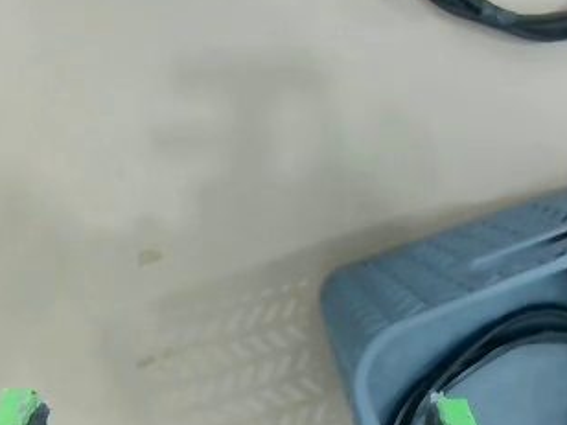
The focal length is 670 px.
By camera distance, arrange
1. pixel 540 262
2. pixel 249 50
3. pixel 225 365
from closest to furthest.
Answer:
1. pixel 540 262
2. pixel 249 50
3. pixel 225 365

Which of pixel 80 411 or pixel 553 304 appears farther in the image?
pixel 553 304

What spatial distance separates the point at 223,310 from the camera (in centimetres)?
35.8

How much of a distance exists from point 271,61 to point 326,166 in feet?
0.205

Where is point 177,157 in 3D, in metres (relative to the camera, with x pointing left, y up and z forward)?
(0.055, 0.029, 0.343)

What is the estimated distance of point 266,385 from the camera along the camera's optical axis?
1.207 feet

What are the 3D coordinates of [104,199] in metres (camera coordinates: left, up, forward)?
(0.093, 0.007, 0.341)

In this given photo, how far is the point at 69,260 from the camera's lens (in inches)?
13.50

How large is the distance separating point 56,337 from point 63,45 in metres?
0.156

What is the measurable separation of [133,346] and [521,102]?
0.257 metres

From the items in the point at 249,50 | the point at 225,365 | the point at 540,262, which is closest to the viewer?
the point at 540,262

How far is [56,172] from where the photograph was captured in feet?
1.101

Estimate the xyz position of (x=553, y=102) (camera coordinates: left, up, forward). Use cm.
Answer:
(-15.7, 6.5, 36.7)

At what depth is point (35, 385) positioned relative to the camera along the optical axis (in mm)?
350

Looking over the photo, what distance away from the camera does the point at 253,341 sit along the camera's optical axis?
14.29 inches

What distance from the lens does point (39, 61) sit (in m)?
0.326

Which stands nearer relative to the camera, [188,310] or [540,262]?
[540,262]

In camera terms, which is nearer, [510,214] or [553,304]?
[510,214]

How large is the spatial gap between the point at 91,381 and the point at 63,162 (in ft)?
0.398

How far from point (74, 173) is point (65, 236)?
33mm

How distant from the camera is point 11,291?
13.43 inches

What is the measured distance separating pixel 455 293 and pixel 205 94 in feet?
0.544

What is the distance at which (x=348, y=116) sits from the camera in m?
0.352
